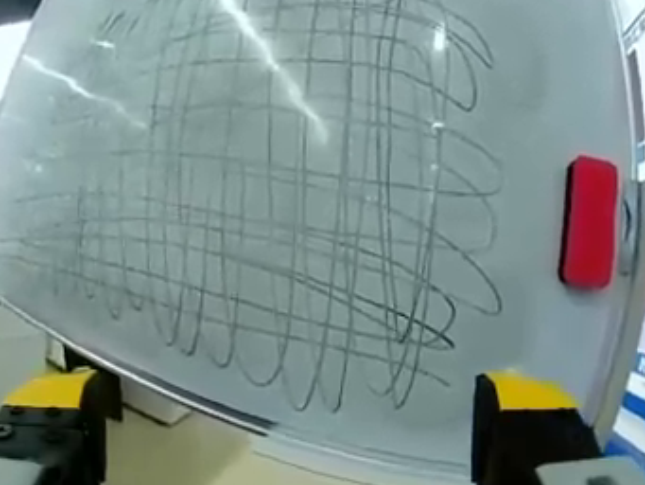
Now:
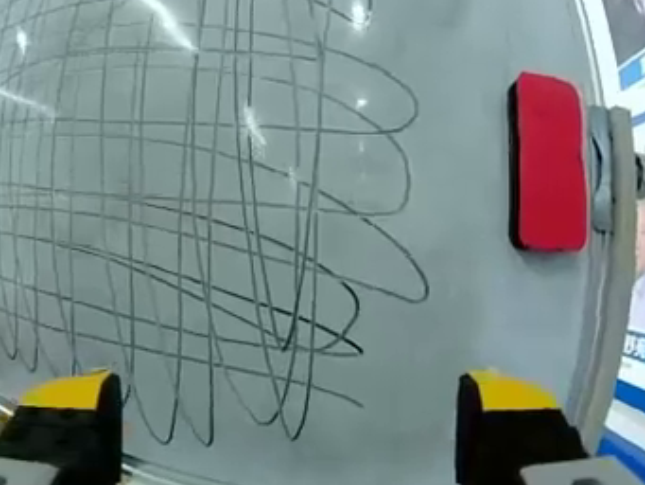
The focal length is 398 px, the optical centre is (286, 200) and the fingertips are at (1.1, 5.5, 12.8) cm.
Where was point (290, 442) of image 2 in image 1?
[396, 411]
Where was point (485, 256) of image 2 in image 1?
[541, 286]
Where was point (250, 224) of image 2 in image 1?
[386, 253]
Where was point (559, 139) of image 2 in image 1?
[599, 206]
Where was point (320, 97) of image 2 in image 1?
[438, 166]
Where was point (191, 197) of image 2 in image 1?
[344, 232]
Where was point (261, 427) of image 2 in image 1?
[377, 399]
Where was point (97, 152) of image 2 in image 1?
[264, 190]
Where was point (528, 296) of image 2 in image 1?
[567, 318]
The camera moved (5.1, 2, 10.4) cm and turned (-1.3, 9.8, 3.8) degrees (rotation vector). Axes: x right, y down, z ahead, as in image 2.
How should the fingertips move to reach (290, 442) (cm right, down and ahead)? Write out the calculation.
In image 1: (396, 411)
Lens distortion: large, but it has little effect on this depth
With the camera's turn undone = (396, 411) rotated by (1.3, -9.8, -3.8) degrees = (337, 387)
Parallax in y = 387 - 442 = -55 px
Pixels from centre = 387 - 200 = 187 px
Depth = (focal length * move down - pixels from centre * move ahead) / parallax = (398 * 2 - 187 * 10.4) / (-55) = (796 - 1944.8) / (-55) = -1148.8 / (-55) = 20.9 cm
Right of the camera: about 0.2 cm
Down from the camera: about 14.6 cm
From the fingertips = (right, down, depth) - fingertips = (0.2, 14.6, 20.9) - (1.1, 5.5, 12.8) = (-0.9, 9.1, 8.1) cm
Between the fingers? no
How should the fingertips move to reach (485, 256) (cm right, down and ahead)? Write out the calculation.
In image 1: (541, 286)
Lens distortion: too large to triangulate
Depth by eye: about 21.7 cm
Right of the camera: about 12.0 cm
Down from the camera: about 3.4 cm
From the fingertips = (right, down, depth) - fingertips = (12.0, 3.4, 21.7) - (1.1, 5.5, 12.8) = (10.9, -2.1, 8.9) cm
Between the fingers? no
